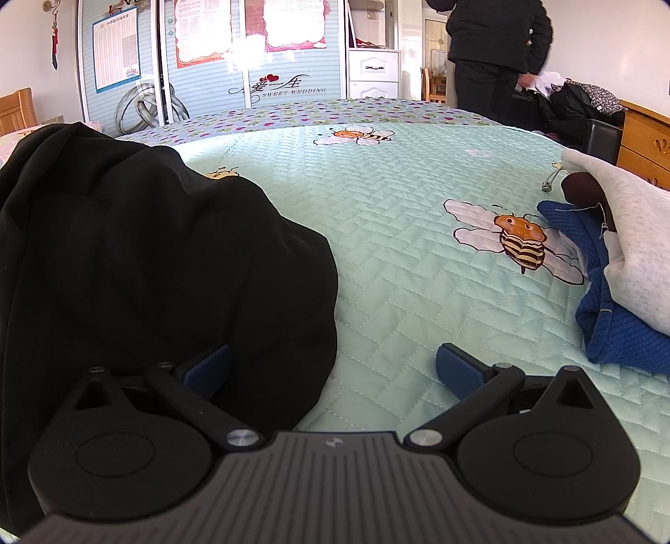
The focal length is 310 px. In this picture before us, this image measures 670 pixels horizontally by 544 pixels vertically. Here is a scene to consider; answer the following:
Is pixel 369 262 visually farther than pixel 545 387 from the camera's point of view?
Yes

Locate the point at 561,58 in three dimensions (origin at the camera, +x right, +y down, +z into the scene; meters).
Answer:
(1.509, -1.432, 1.287)

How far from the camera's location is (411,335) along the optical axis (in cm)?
13.6

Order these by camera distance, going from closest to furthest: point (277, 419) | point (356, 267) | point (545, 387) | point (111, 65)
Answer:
1. point (545, 387)
2. point (277, 419)
3. point (356, 267)
4. point (111, 65)

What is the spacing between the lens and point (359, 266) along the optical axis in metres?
0.181

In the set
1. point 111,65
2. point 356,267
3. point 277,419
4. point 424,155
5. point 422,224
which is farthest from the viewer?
point 111,65

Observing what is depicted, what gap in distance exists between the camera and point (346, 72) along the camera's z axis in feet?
6.344

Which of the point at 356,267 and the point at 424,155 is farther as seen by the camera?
the point at 424,155

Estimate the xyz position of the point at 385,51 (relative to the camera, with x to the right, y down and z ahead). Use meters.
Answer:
(0.362, -1.617, 1.854)

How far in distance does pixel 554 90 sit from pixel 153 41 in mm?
2636

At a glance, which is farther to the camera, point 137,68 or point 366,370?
point 137,68

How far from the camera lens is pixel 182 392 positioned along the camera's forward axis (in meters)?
0.074

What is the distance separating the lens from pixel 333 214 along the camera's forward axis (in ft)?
0.789

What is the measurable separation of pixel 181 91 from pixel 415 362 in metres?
2.475

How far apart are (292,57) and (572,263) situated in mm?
2282

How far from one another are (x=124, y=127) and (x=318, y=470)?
270.2cm

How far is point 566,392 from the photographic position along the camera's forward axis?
69 millimetres

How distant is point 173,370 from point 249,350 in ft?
0.134

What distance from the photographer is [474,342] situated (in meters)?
0.130

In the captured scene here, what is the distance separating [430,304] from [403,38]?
143.96 inches

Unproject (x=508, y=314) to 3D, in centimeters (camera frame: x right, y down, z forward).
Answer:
(8.9, 2.1, 14.3)

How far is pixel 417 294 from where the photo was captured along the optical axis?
0.524 ft

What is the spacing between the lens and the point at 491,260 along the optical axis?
18.3cm
